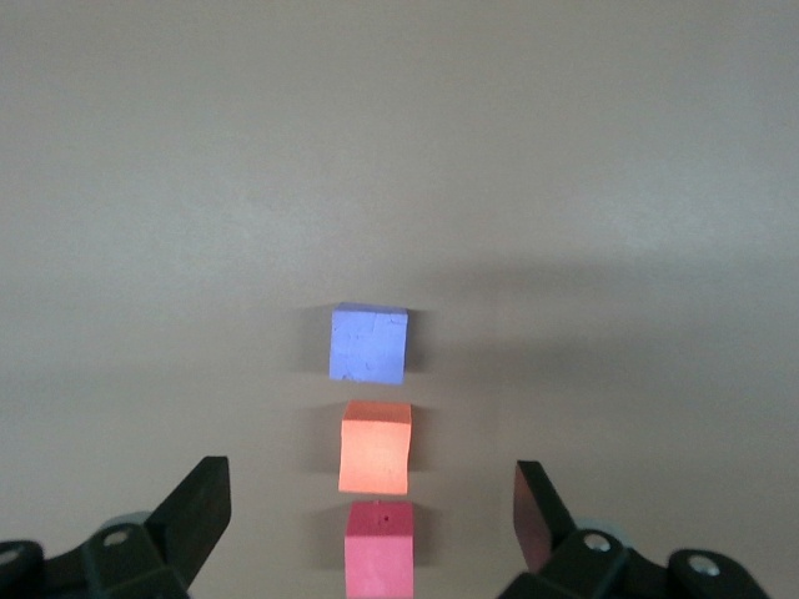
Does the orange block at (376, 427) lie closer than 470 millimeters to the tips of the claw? Yes
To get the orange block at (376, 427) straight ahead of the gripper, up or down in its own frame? Move the gripper down.
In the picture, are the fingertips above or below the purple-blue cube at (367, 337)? The fingertips appear below the purple-blue cube at (367, 337) in the picture.
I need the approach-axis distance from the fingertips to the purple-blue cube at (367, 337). 23.8 centimeters from the fingertips.
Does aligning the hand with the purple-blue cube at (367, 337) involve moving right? No
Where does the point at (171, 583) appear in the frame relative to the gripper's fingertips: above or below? In the frame, the point at (171, 583) is below the gripper's fingertips.
